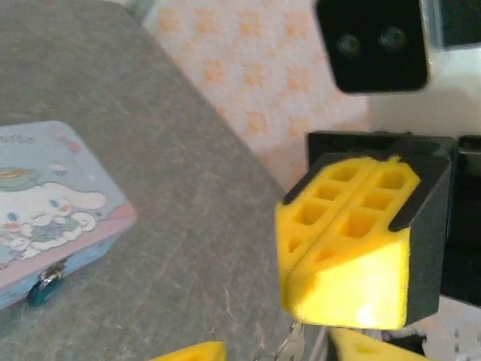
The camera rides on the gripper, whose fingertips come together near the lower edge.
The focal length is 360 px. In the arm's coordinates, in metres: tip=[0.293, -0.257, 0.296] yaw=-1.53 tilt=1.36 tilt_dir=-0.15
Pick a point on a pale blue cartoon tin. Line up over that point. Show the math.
Pale blue cartoon tin: at (35, 204)
Spot straight below the gripper: below the image
Offset right in the image ~ -0.079 m
Offset up in the image ~ 0.175 m
Image right, in the arm's axes = (cos(yaw), sin(yaw)) = (cos(-1.53), sin(-1.53)) = (0.041, -0.999)
Image up, in the arm's axes = (-sin(yaw), cos(yaw)) = (0.999, 0.041)
Move = offset right * image right + offset up * image up = -0.079 * (0.041, -0.999) + 0.175 * (0.999, 0.041) = (0.172, 0.086) m
New position = tip + move = (0.293, -0.257) + (0.172, 0.086) = (0.465, -0.171) m
Distance to move = sqrt(0.172**2 + 0.086**2) = 0.192 m
Lined up to begin with (within 0.02 m)? 0.192 >= 0.02, so no
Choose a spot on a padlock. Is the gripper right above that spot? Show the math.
Padlock: at (44, 287)
Spot straight below the gripper: below the image
Offset right in the image ~ -0.038 m
Offset up in the image ~ 0.138 m
Image right, in the arm's axes = (cos(yaw), sin(yaw)) = (cos(-1.53), sin(-1.53)) = (0.041, -0.999)
Image up, in the arm's axes = (-sin(yaw), cos(yaw)) = (0.999, 0.041)
Move = offset right * image right + offset up * image up = -0.038 * (0.041, -0.999) + 0.138 * (0.999, 0.041) = (0.136, 0.044) m
New position = tip + move = (0.293, -0.257) + (0.136, 0.044) = (0.429, -0.213) m
Distance to move = sqrt(0.136**2 + 0.044**2) = 0.143 m
Lined up (within 0.02 m)? 0.143 >= 0.02, so no
